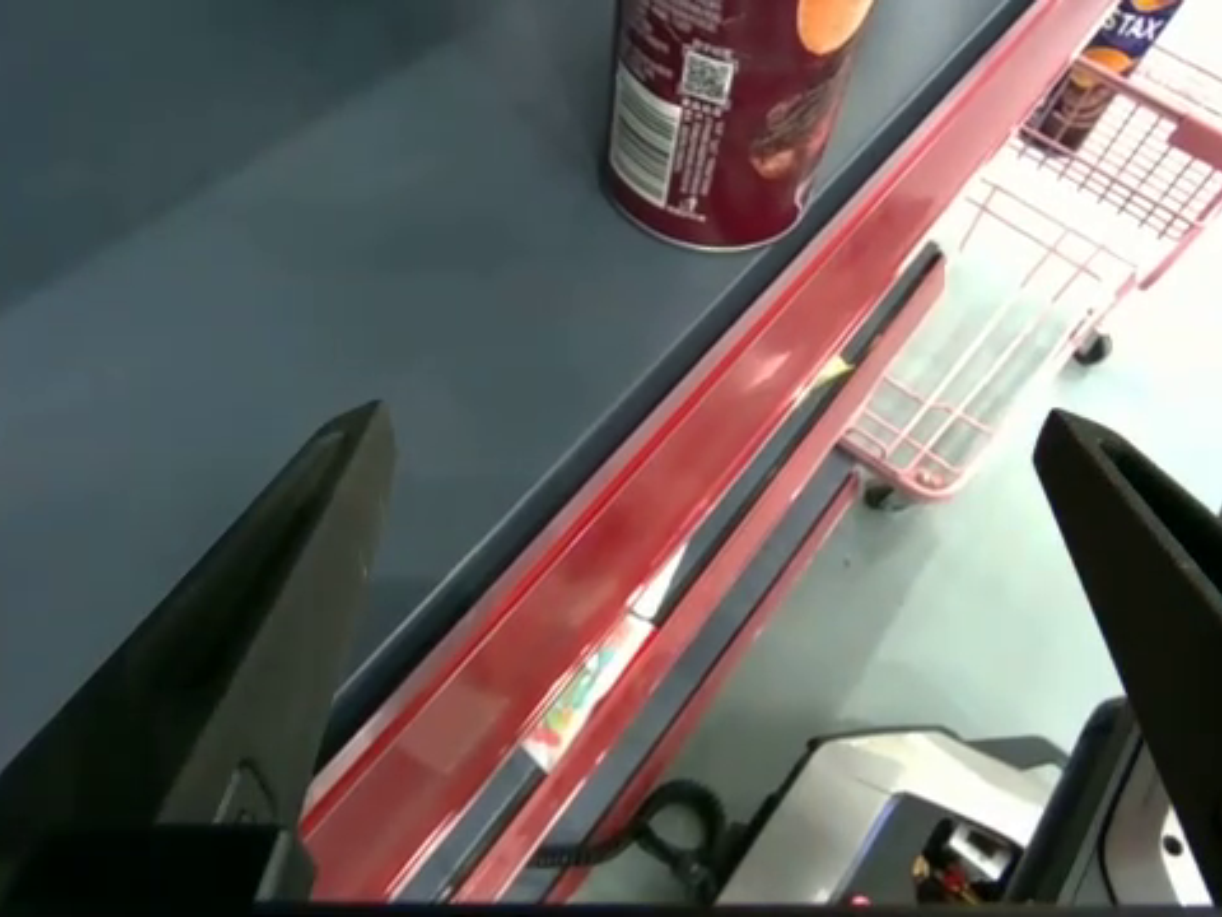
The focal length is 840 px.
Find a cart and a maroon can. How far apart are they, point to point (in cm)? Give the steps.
Cart: pixel (1144, 182), depth ≈ 76.0 cm
Maroon can: pixel (729, 64), depth ≈ 19.8 cm
Difference across the image ≈ 46.4 cm
Depth difference = 76.0 - 19.8 = 56.2 cm
Straight-line distance = √(difference across the image² + depth difference²) = √(46.4² + 56.2²) = 72.9 cm
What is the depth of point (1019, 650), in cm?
121.9
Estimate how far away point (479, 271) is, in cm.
23.4
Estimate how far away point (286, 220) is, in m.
0.24
